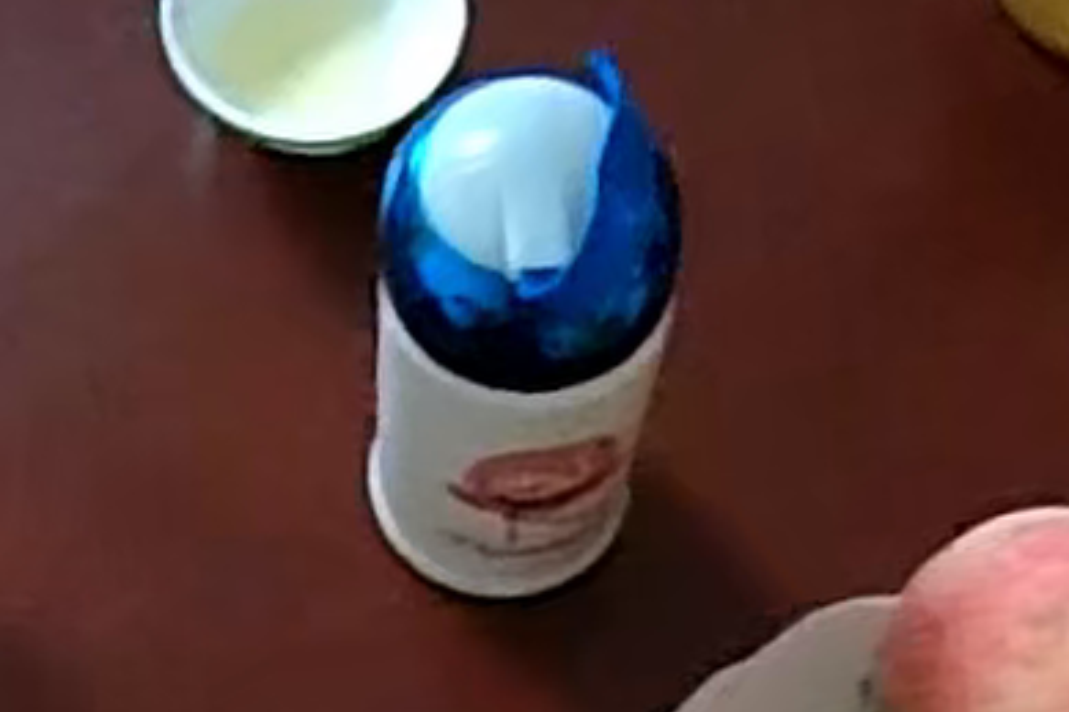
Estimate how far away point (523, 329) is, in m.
0.480
